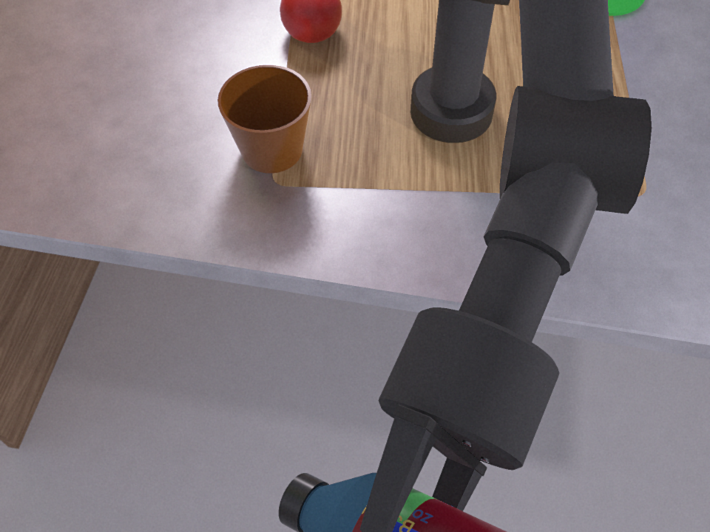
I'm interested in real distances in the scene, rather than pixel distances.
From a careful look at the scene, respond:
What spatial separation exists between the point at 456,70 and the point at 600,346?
91.2cm

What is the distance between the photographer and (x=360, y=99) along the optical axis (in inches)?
33.37

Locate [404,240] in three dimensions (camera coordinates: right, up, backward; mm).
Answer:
(47, 24, -748)

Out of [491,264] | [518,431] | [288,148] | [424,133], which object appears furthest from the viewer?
[424,133]

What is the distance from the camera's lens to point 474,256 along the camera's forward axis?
2.422ft

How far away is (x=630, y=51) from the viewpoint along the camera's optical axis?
2.905 ft

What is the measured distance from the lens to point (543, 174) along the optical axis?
1.404 ft

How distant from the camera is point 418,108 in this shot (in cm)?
79.6

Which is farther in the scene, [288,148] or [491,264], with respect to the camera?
[288,148]

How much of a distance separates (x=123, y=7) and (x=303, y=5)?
0.786 feet

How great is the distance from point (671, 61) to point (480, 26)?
296 mm

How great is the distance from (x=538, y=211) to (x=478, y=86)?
0.391 m

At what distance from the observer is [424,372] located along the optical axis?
38.8cm

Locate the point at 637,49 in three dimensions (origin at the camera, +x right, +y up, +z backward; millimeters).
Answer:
(320, 246, -887)

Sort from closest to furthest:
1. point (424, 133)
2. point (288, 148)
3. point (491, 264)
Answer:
point (491, 264) → point (288, 148) → point (424, 133)

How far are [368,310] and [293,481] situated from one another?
3.716ft

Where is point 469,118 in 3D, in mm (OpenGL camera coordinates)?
(115, 148, -785)

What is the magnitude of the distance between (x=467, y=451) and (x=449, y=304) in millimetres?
307

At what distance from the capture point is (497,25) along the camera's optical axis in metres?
0.909

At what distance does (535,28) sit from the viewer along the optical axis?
451 millimetres

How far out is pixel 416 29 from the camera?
0.906 m

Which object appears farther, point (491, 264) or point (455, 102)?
point (455, 102)

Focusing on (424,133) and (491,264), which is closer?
(491,264)
